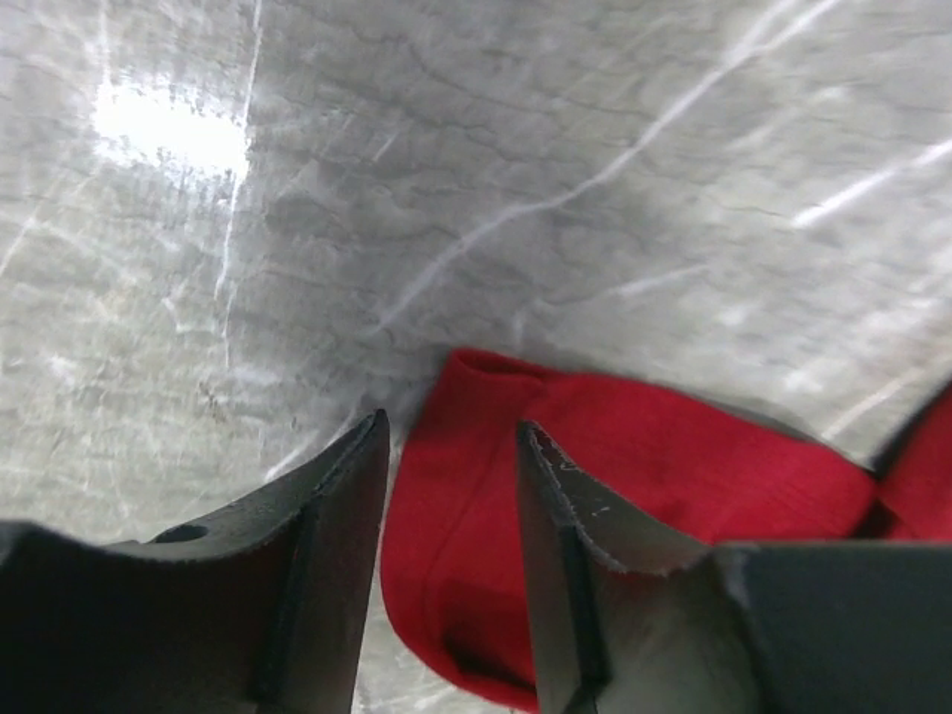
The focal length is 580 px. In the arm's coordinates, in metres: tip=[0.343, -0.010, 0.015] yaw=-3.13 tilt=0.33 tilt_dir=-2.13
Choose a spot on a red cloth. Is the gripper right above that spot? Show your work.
Red cloth: at (719, 476)
Going straight down, the gripper lands at: (447, 415)
Error right in the picture ≈ 0.082 m
Error up in the picture ≈ -0.030 m
Picture right, in the arm's axes = (cos(yaw), sin(yaw)) = (cos(-3.13), sin(-3.13)) = (-1.000, -0.012)
Picture up, in the arm's axes = (-sin(yaw), cos(yaw)) = (0.012, -1.000)
Move = error right × picture right + error up × picture up = 0.082 × (-1.000, -0.012) + (-0.030) × (0.012, -1.000) = (-0.082, 0.029) m
Target = tip + move = (0.343, -0.010) + (-0.082, 0.029) = (0.261, 0.019) m
Length of the move = √((-0.082)² + 0.029²) = 0.087 m
Lined up (within 0.02 m)? 0.087 ≥ 0.02, so no
